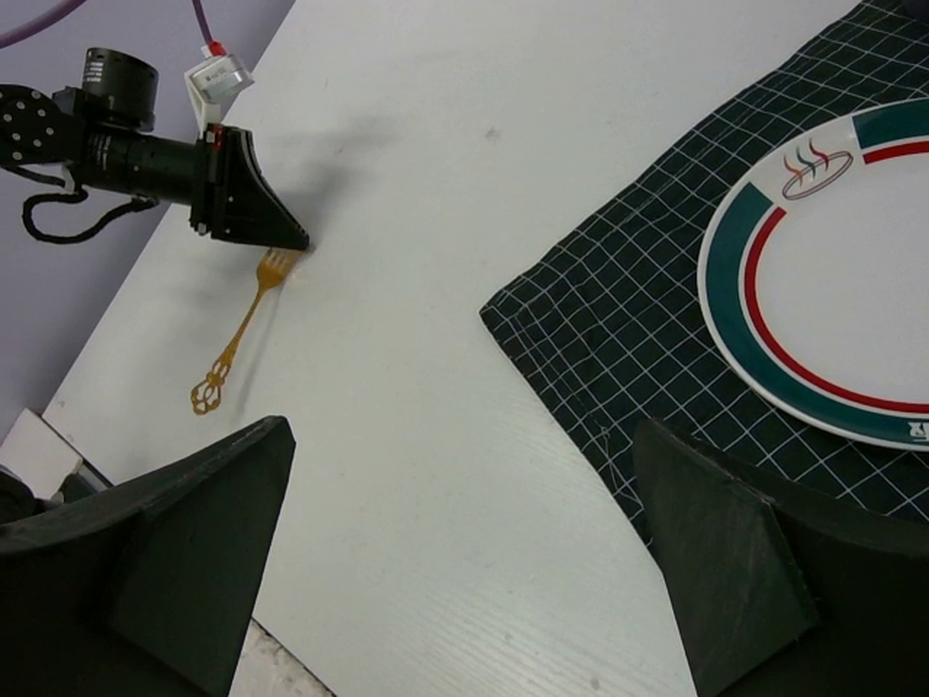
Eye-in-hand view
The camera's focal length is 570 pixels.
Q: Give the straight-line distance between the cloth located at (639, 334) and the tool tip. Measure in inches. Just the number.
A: 9.3
